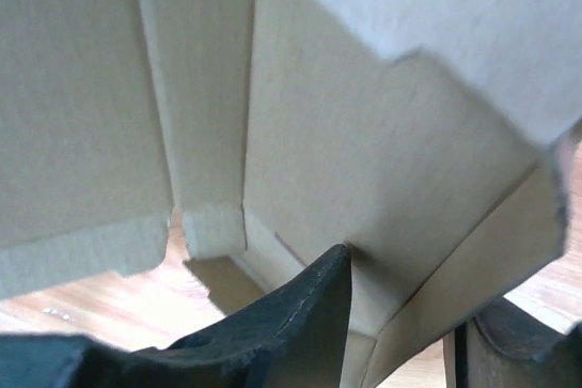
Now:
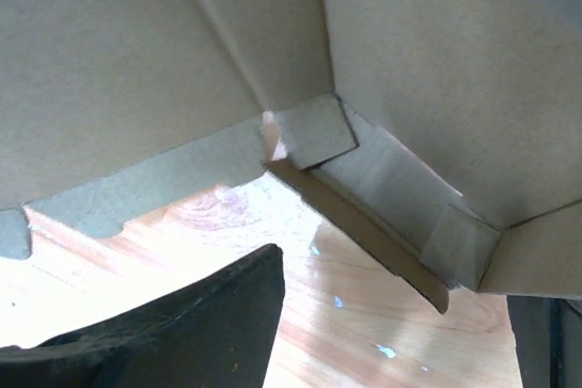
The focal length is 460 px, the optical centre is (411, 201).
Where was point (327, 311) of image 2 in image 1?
hidden
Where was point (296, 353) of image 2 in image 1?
out of view
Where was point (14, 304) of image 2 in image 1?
hidden
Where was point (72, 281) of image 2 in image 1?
hidden
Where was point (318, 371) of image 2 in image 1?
out of view
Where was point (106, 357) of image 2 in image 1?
on the gripper
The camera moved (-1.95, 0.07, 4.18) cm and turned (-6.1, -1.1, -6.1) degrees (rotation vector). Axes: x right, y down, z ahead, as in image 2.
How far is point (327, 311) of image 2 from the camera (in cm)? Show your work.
In image 1: hidden, so can't triangulate
Estimated depth: about 17.3 cm
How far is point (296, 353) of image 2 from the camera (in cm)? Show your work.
In image 1: out of view, so can't triangulate
Estimated depth: about 17.6 cm
